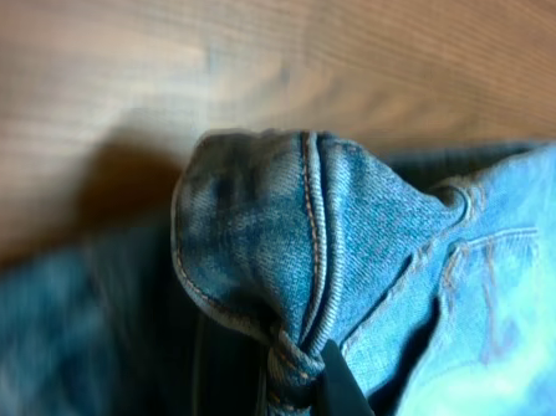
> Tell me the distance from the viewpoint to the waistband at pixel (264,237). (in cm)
around 9 centimetres
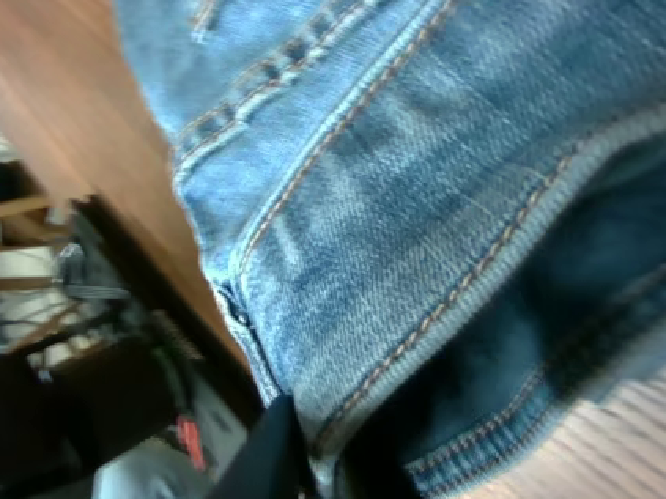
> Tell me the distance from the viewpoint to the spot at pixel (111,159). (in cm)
around 35 centimetres
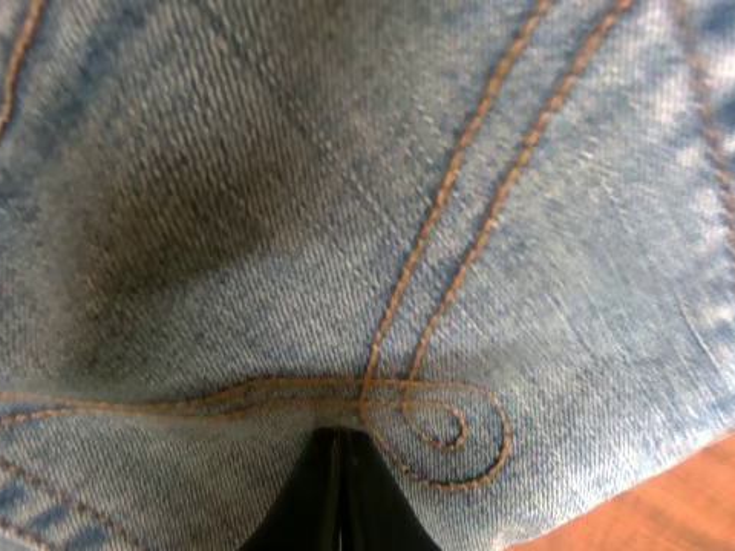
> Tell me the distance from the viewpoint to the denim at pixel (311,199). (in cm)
around 9 centimetres
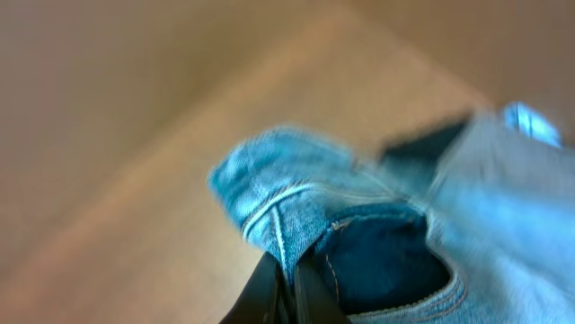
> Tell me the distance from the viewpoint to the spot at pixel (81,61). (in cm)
around 36 centimetres
